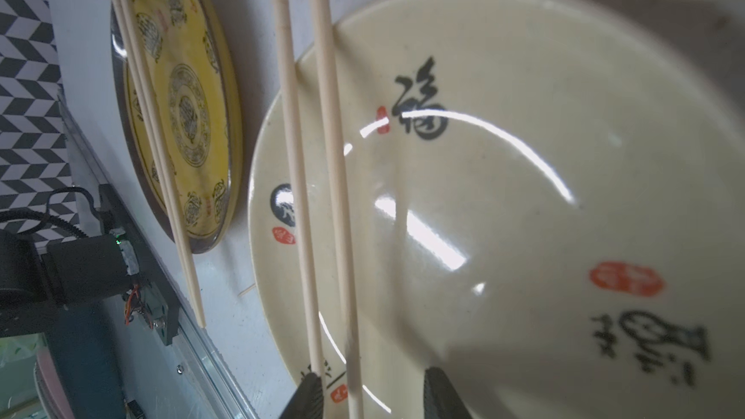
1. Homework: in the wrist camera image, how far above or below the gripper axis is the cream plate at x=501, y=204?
up: 6cm
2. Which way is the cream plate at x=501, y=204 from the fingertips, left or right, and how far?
right: 4cm
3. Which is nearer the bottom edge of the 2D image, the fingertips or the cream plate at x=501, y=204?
the fingertips
